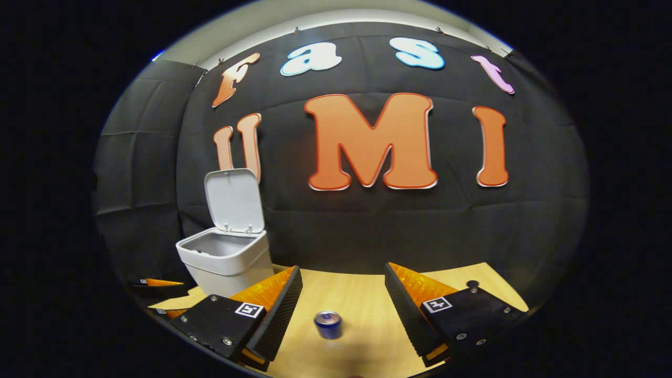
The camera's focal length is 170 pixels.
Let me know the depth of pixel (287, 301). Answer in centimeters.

About 9.4cm from the camera.

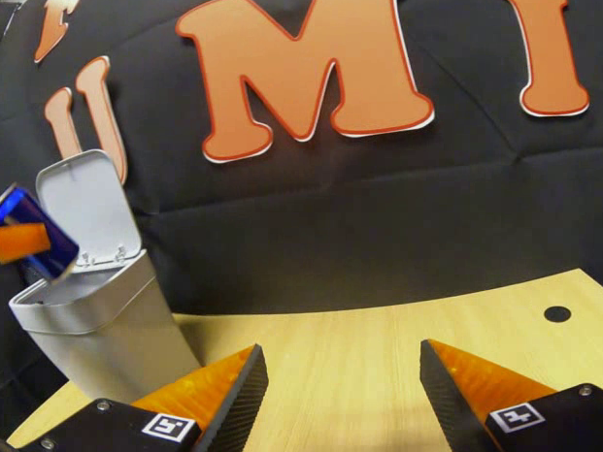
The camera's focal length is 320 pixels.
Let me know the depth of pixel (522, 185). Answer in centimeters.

About 45.9cm from the camera.

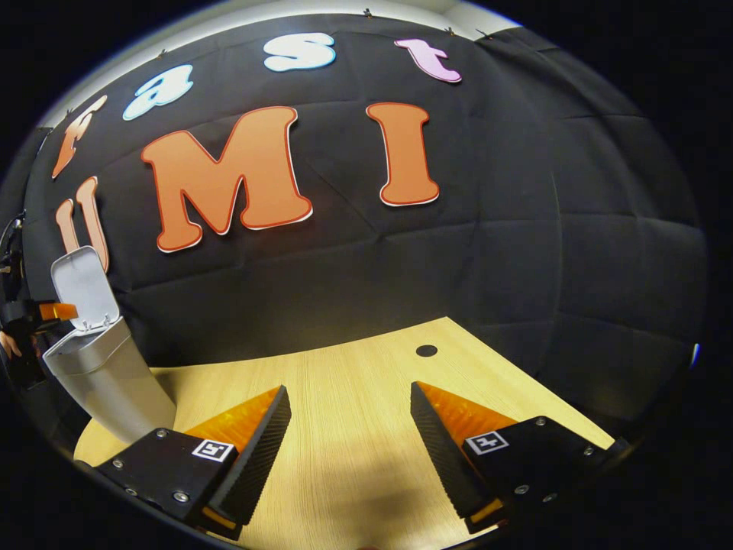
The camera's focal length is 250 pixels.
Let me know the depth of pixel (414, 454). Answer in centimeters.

About 28.8cm from the camera.

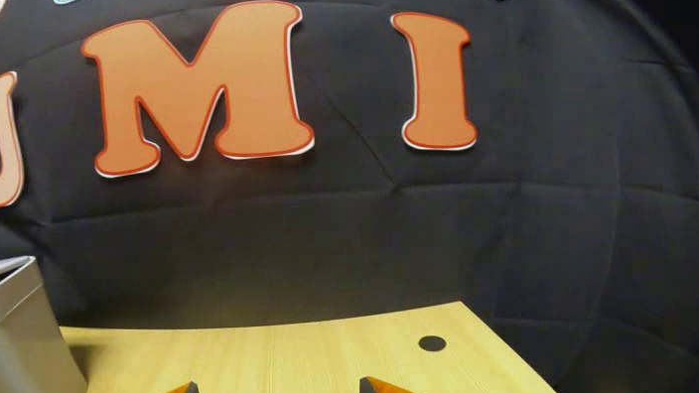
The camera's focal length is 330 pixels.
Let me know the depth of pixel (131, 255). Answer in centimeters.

About 48.1cm from the camera.

